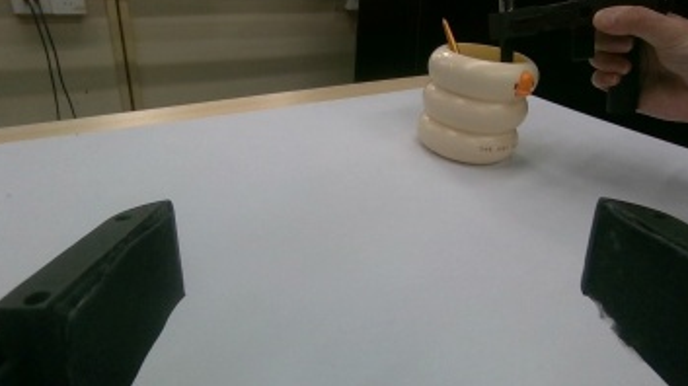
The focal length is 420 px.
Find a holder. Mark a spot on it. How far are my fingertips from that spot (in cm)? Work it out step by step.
Where the fingertips would meet: at (375, 215), depth ≈ 11.4 cm
Holder: at (476, 104), depth ≈ 38.0 cm
Forward = object depth − fingertip depth = 38.0 − 11.4 = 26.6 cm
Right of the fingertips ≈ 11.4 cm
Down from the fingertips ≈ -8.2 cm
Total distance = √(forward² + right² + down²) = √(26.6² + 11.4² + (-8.2)²) = 30.1 cm
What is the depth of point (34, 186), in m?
0.305
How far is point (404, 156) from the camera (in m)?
0.412
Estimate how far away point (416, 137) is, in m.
0.457
